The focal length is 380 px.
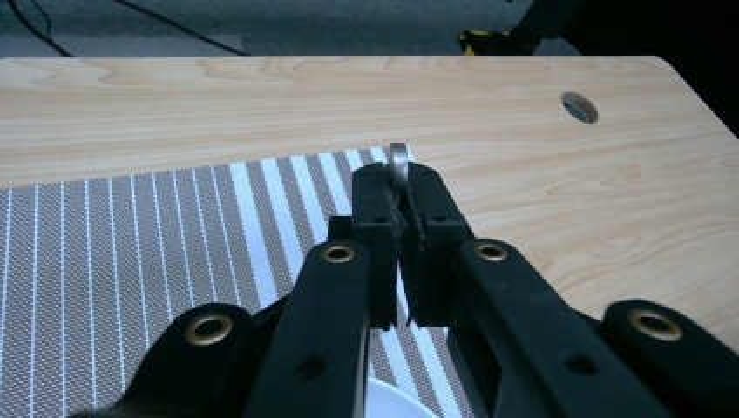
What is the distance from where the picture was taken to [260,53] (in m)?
1.28

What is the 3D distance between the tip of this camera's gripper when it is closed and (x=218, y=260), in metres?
0.17

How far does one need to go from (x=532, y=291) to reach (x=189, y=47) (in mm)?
1422

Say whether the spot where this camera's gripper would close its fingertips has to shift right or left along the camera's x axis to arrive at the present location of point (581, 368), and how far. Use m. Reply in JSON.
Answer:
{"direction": "right", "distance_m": 0.025}

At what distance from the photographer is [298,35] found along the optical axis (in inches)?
54.11

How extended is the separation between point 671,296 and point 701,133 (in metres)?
0.29

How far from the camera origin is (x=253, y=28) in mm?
1333

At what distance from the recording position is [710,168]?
45.4cm

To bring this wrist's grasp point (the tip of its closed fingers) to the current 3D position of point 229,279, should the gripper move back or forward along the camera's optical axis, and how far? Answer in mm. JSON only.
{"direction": "forward", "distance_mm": 129}

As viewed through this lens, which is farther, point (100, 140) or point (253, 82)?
point (253, 82)

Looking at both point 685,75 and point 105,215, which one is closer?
point 105,215

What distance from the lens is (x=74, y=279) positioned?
0.21 metres

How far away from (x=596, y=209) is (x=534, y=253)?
102mm

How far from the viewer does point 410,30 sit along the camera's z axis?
5.147ft

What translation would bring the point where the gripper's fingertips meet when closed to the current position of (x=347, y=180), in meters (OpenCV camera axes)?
(-0.022, -0.018, 0.191)

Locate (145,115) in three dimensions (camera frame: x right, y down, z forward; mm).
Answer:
(-166, -69, 278)

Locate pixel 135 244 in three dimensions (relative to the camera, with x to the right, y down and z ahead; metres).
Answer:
(-0.145, 0.022, 0.232)

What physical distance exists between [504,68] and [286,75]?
0.26 meters

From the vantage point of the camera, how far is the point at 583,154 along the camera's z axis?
0.40 m

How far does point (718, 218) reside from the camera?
41.0 centimetres

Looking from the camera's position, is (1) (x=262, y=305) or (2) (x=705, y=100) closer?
(1) (x=262, y=305)

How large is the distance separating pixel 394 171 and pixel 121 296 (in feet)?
0.64

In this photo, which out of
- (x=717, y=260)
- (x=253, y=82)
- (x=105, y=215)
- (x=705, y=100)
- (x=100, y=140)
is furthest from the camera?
(x=705, y=100)

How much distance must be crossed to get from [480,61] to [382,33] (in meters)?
1.20

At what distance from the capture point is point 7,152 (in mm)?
239

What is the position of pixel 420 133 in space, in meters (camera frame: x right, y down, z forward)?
(0.047, -0.070, 0.347)

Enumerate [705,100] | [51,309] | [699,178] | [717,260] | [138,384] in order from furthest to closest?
1. [705,100]
2. [699,178]
3. [717,260]
4. [51,309]
5. [138,384]
